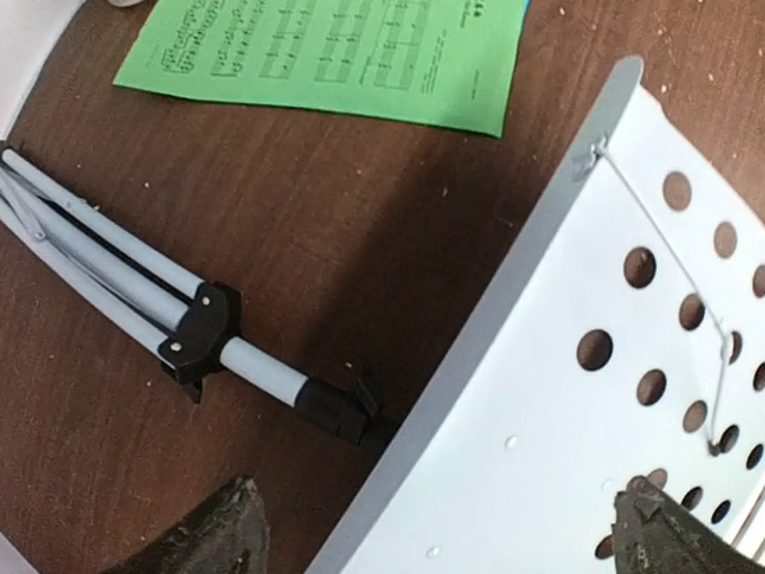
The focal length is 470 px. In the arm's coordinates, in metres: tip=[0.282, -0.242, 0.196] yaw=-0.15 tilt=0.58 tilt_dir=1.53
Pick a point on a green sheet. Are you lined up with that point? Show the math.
Green sheet: at (362, 15)
Spot straight below the gripper: (455, 428)
Gap right in the picture: about -0.068 m
Gap up in the picture: about 0.258 m
Picture right, in the arm's axes = (cos(yaw), sin(yaw)) = (cos(-0.15), sin(-0.15)) = (0.989, -0.149)
Picture up, in the arm's axes = (-sin(yaw), cos(yaw)) = (0.149, 0.989)
Move = gap right * picture right + gap up * picture up = -0.068 * (0.989, -0.149) + 0.258 * (0.149, 0.989) = (-0.029, 0.265) m
Target = tip + move = (0.282, -0.242) + (-0.029, 0.265) = (0.253, 0.023) m
Distance to move = sqrt((-0.029)^2 + 0.265^2) = 0.267 m
Lined up (within 0.02 m)? 0.267 >= 0.02, so no
